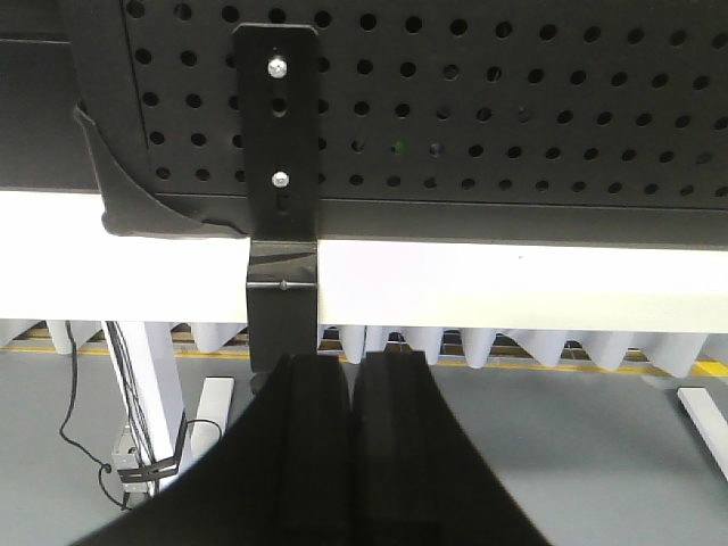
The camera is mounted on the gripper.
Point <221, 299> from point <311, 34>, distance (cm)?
12.0 cm.
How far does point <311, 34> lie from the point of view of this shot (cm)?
20.6 cm.
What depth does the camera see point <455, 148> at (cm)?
24.1 cm.
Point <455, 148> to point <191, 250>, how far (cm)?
13.1 cm.
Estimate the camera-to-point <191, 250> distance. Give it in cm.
26.5 cm.
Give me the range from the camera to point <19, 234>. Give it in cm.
26.7 cm.
